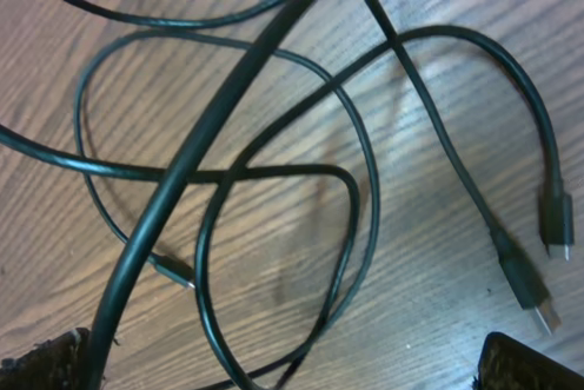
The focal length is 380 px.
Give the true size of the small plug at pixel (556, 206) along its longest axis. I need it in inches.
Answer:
roughly 1.4 inches
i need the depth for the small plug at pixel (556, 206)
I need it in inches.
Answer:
roughly 6.5 inches
